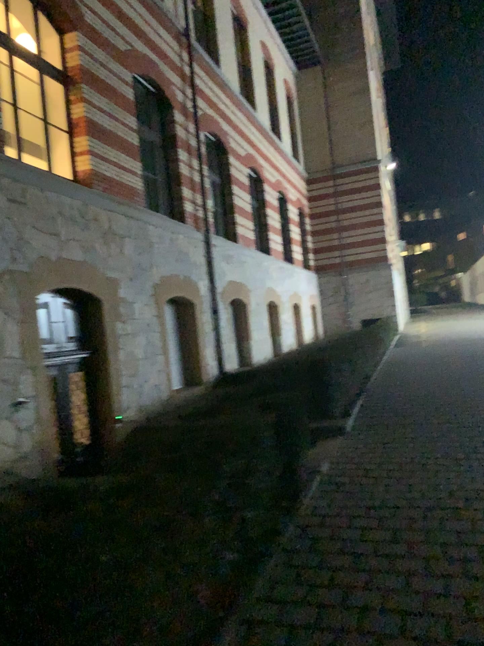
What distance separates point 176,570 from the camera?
8.31ft

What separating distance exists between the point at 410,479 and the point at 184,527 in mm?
2558

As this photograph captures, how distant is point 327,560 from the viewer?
10.5 feet

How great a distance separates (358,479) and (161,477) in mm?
2577

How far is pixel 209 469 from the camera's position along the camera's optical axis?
2.95 m

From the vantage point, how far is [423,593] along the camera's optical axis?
276 cm

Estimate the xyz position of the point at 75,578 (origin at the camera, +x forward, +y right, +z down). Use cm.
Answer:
(181, -56, 88)

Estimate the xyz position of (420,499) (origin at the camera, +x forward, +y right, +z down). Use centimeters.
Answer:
(402, 135, 137)

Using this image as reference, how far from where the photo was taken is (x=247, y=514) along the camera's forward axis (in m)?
3.17

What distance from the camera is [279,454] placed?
4.59 metres

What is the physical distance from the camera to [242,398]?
4.63m

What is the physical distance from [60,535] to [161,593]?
648 mm

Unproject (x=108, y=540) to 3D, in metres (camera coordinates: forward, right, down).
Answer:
(2.11, -0.52, 0.88)

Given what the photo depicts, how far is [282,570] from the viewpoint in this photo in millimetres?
3111

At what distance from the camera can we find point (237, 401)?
14.7 ft
